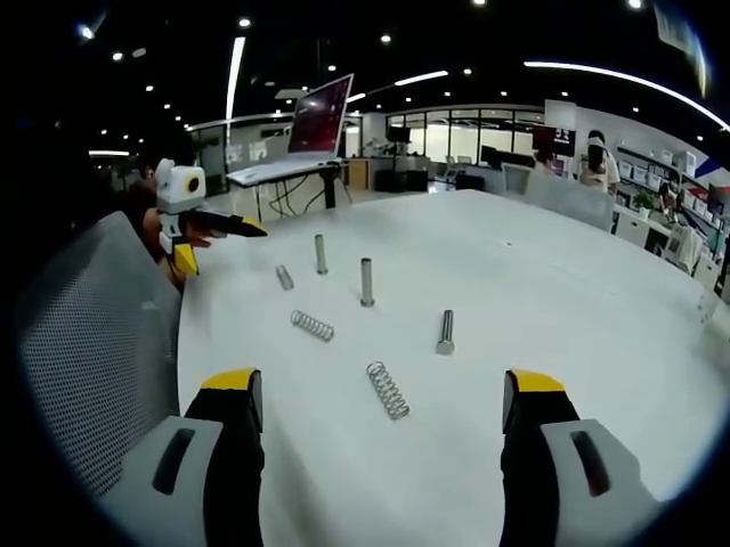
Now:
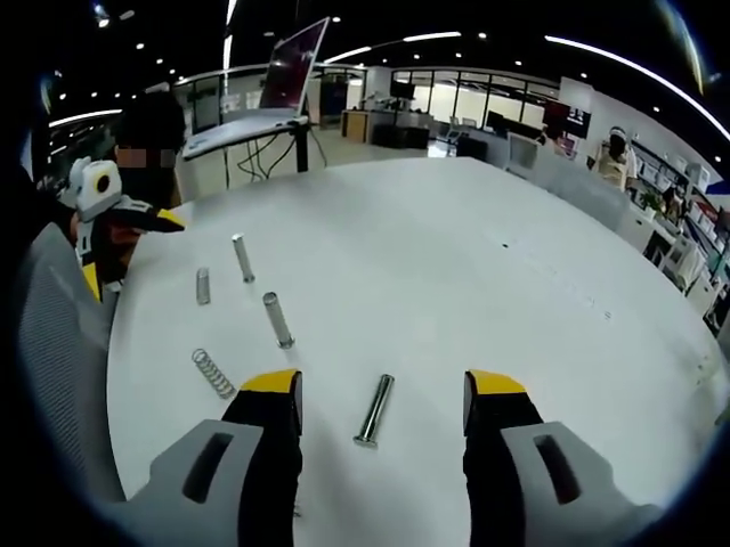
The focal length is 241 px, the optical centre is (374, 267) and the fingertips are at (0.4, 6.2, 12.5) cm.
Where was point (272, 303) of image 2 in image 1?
[366, 264]
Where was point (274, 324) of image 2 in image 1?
[363, 283]
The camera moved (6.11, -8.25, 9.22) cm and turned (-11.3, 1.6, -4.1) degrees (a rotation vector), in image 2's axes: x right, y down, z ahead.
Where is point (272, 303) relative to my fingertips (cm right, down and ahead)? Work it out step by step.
In image 1: (366, 264)
Lens distortion: too large to triangulate
Depth by eye: about 16.2 cm
Right of the camera: about -7.4 cm
Down from the camera: about 2.6 cm
Offset = (right, down, depth) - fingertips = (-7.4, 2.6, 16.2) - (0.4, 6.2, 12.5) = (-7.8, -3.6, 3.7) cm
Would closing now pinch that exact spot? no
